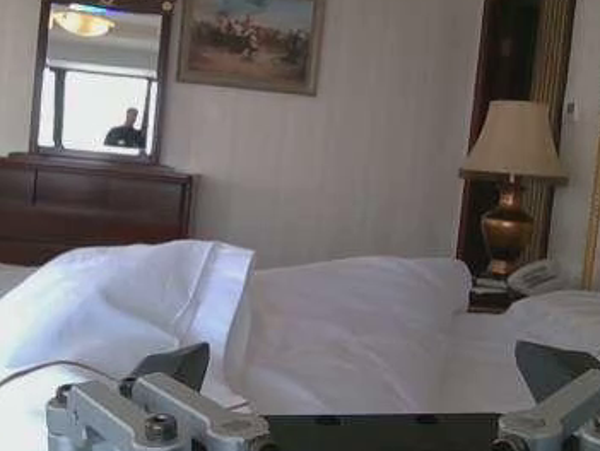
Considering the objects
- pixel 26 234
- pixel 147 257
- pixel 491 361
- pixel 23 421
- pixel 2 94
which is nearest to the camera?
pixel 23 421

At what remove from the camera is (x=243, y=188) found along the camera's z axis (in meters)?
3.738

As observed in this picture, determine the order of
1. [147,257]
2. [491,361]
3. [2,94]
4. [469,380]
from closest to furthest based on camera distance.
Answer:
[147,257], [469,380], [491,361], [2,94]

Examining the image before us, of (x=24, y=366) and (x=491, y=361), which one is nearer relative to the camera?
(x=24, y=366)

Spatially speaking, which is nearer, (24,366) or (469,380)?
(24,366)

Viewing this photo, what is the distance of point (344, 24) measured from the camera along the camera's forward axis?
369.8cm

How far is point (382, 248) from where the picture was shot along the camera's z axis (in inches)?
150.86

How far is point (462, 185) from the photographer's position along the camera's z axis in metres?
3.832

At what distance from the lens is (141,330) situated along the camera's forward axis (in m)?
0.557

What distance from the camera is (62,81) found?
3574 mm

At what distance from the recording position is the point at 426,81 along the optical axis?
12.352 ft

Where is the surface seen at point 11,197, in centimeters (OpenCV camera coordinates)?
(-134.9, -13.4, 320.9)

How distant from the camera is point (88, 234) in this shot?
3261 millimetres

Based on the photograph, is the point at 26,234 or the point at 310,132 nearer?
the point at 26,234

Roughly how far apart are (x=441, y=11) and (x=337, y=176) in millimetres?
1105

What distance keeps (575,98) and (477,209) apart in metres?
1.172

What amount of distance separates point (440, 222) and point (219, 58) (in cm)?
153.5

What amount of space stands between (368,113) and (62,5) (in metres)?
1.719

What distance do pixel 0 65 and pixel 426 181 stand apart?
7.784ft

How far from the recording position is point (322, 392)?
0.733 m

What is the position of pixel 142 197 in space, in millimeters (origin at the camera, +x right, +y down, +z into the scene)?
(-747, -136, 3258)

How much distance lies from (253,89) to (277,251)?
90.5 cm

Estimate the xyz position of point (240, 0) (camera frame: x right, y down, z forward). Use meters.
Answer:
(-0.321, -1.219, 3.633)
